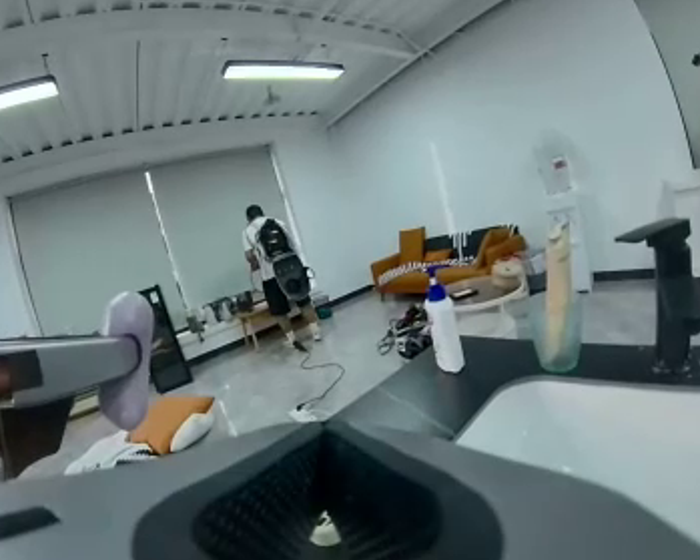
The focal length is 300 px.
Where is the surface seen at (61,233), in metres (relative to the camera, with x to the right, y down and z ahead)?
(-3.090, -0.490, 2.418)

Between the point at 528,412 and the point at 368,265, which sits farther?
the point at 368,265

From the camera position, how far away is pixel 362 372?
6.688 ft

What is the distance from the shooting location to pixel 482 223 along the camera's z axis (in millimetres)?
2952

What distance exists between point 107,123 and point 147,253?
1.475 meters

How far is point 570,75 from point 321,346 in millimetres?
3142

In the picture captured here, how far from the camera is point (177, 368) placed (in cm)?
252.4

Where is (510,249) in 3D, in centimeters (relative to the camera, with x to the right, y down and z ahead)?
(141.7, -26.1, 250.7)

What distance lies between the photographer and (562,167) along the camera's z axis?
2.062 metres

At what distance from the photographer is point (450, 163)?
298.5 centimetres

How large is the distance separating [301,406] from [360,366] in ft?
1.847

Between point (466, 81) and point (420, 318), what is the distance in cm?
229.0

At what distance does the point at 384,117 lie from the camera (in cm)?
339.9

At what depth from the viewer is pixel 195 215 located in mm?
3297

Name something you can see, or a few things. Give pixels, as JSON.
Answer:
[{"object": "soap", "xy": [129, 312]}]

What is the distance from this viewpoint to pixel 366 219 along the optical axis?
13.772 feet

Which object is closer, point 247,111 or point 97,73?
point 97,73

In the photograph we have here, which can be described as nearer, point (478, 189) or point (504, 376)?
point (504, 376)
